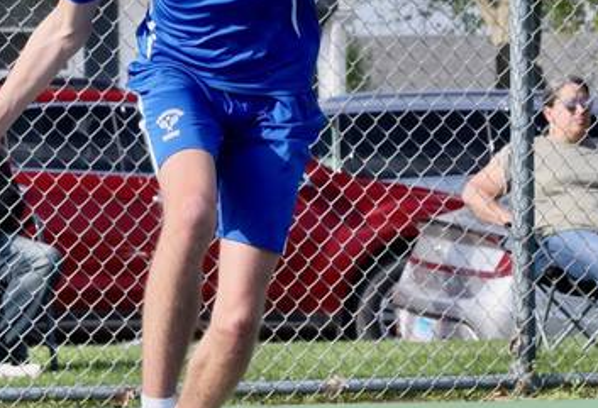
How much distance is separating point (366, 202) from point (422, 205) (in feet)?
1.01

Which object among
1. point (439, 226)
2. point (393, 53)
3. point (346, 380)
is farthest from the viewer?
point (393, 53)

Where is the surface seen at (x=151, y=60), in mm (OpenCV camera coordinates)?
(-394, -385, 6345)

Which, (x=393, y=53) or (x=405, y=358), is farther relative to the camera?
(x=393, y=53)

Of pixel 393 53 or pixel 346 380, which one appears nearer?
pixel 346 380

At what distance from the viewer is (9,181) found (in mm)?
10829

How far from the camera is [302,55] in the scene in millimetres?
6313

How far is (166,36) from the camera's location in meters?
6.31

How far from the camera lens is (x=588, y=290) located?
1099 centimetres

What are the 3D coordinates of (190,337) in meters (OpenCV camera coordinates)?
(-0.28, 0.35, 6.21)

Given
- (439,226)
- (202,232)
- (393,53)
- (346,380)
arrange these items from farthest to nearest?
(393,53), (439,226), (346,380), (202,232)

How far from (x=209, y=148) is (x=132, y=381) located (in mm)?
3094

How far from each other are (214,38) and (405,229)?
6531 mm

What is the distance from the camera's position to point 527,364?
9260mm

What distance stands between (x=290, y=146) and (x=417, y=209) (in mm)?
6549

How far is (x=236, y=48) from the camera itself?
20.4 feet

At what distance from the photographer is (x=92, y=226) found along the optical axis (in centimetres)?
1234

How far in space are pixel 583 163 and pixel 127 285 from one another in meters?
2.67

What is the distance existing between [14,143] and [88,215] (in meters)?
0.56

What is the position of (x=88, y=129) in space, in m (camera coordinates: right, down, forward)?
(-1.11, -0.39, 12.60)

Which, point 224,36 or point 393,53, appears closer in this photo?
point 224,36

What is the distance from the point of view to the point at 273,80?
246 inches

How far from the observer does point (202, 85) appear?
6241 millimetres
